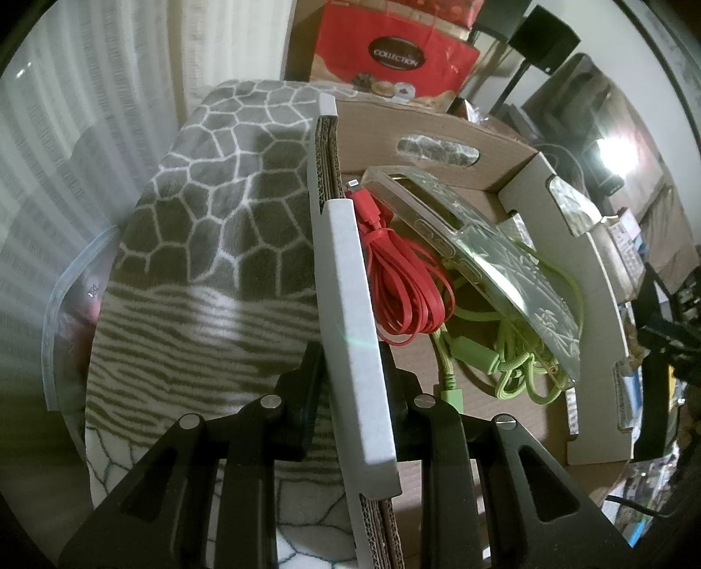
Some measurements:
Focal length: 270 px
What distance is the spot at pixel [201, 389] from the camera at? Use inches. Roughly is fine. Approximately 4 in.
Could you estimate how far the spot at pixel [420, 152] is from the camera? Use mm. About 155 mm.
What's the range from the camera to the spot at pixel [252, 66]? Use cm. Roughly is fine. Looks like 28 cm.
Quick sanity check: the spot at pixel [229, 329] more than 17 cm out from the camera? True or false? false
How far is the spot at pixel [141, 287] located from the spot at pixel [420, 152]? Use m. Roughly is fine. About 0.19 m apart.
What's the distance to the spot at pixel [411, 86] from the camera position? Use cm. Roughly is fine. 45 cm, roughly.
